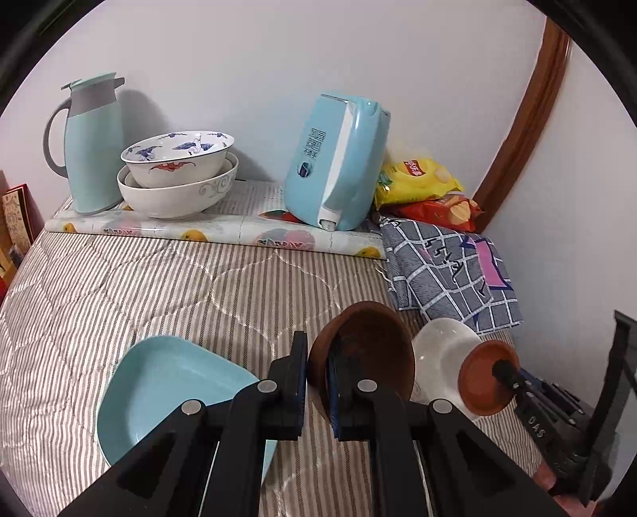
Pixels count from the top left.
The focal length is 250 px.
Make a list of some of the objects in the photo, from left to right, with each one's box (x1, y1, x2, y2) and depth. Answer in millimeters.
1. light blue square plate: [97, 336, 276, 482], 170 mm
2. white patterned bowl: [117, 152, 238, 219], 262 mm
3. white patterned bowl: [121, 131, 234, 188], 227 mm
4. white plate: [121, 130, 234, 163], 326 mm
5. yellow chip bag: [374, 158, 463, 210], 383 mm
6. gray plaid cloth: [381, 218, 523, 334], 298 mm
7. red chip bag: [382, 192, 482, 232], 352 mm

